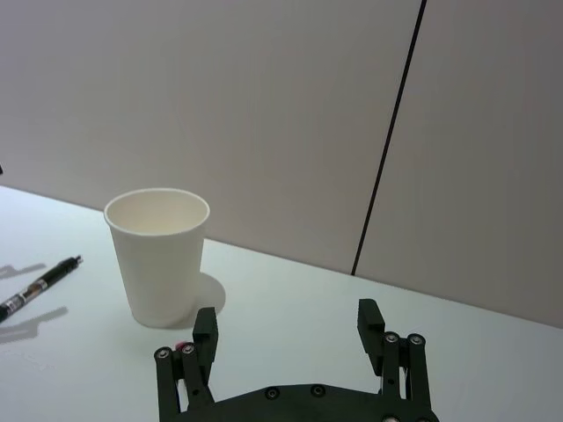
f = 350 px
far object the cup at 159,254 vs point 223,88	point 223,88
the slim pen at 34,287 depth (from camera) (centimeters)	35.3
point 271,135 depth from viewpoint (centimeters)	40.2
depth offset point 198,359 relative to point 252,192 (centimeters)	-29.7
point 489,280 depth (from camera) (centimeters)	40.9
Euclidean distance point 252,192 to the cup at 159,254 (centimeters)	18.1
